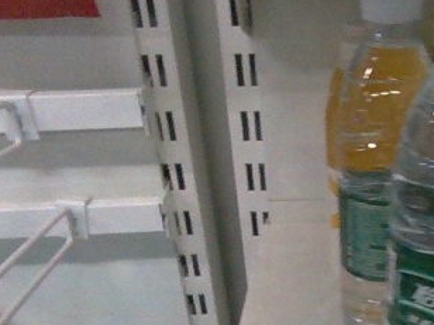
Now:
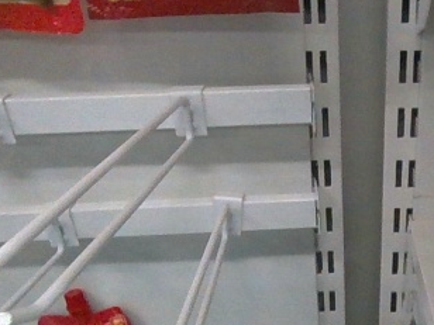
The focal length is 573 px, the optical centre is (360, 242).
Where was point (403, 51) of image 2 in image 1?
[238, 54]
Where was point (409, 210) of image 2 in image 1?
[265, 213]
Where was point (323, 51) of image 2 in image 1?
[159, 54]
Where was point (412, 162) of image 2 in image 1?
[261, 165]
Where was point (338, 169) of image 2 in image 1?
[191, 173]
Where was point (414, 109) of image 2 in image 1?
[257, 112]
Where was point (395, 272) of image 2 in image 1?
hidden
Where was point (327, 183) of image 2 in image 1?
[181, 187]
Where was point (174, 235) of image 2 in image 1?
[27, 238]
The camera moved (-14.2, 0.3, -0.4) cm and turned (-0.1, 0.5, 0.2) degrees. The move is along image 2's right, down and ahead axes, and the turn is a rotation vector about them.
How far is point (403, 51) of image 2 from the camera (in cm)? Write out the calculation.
In image 1: (238, 54)
Lens distortion: small
Corrected for the turn = (238, 54) rotated by (0.1, -0.5, -0.2) degrees = (232, 53)
Parallax in x = 232 - 403 = -171 px
Pixels from centre = 232 - 360 = -128 px
Depth = (focal length · move right - pixels from centre · move ahead) / parallax = (573 · (-14.2) - (-128) · (-0.4)) / (-171) = (-8136.6 - 51.2) / (-171) = -8187.8 / (-171) = 47.9 cm
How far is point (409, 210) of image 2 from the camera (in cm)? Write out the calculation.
In image 1: (265, 213)
Lens distortion: small
Corrected for the turn = (265, 213) rotated by (0.1, -0.5, -0.2) degrees = (260, 212)
Parallax in x = 260 - 409 = -149 px
Pixels from centre = 260 - 360 = -100 px
Depth = (focal length · move right - pixels from centre · move ahead) / parallax = (573 · (-14.2) - (-100) · (-0.4)) / (-149) = (-8136.6 - 40) / (-149) = -8176.6 / (-149) = 54.9 cm
